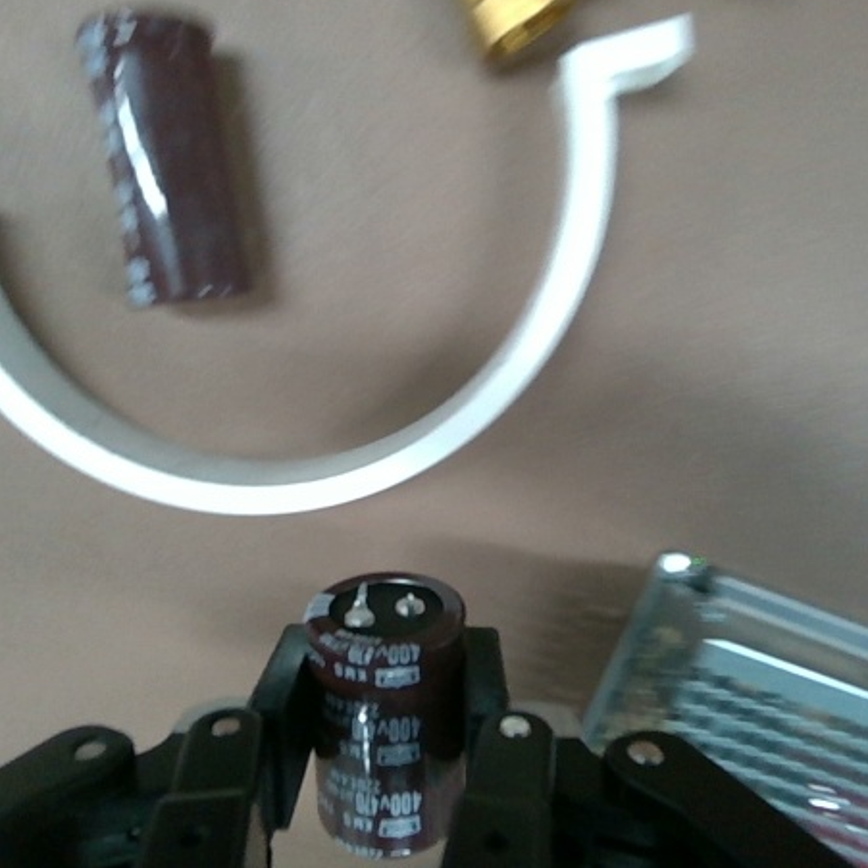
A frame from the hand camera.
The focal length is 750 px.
In reality, the dark brown electrolytic capacitor at (x=145, y=58) is 1.0 inches wide.
From one end to the other, the dark brown electrolytic capacitor at (x=145, y=58) is roughly 2.4 inches.
